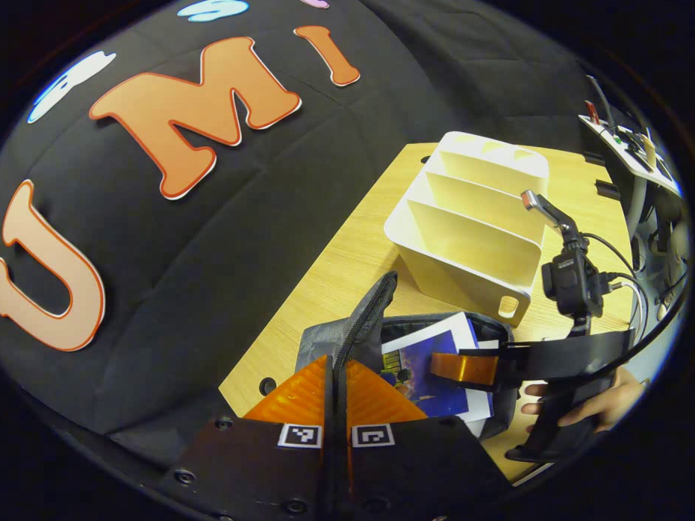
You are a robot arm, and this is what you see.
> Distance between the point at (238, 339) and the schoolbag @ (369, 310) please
Close to 51.2 cm.
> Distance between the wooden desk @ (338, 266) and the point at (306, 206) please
Close to 19.4 cm.
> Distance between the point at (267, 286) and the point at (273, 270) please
Close to 4.7 cm.
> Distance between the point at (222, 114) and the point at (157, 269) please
Close to 34.6 cm.
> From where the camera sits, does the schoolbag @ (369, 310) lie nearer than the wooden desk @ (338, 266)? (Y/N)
Y.
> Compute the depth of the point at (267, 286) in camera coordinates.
Close to 55.7 cm.
